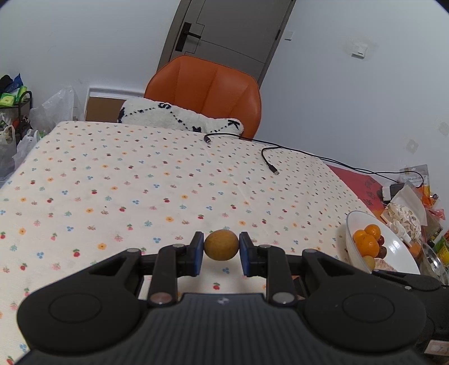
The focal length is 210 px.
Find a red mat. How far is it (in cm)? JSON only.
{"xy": [356, 180], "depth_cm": 64.7}
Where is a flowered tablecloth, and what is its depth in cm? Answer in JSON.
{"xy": [140, 180], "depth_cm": 25.6}
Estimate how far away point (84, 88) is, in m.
1.15
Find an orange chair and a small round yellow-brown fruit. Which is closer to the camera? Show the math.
Orange chair: pixel (208, 93), depth ≈ 81.9 cm
Small round yellow-brown fruit: pixel (221, 245), depth ≈ 14.5 cm
Comparison: 14.5 < 81.9
Answer: small round yellow-brown fruit
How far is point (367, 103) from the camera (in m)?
0.85
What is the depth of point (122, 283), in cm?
6.4
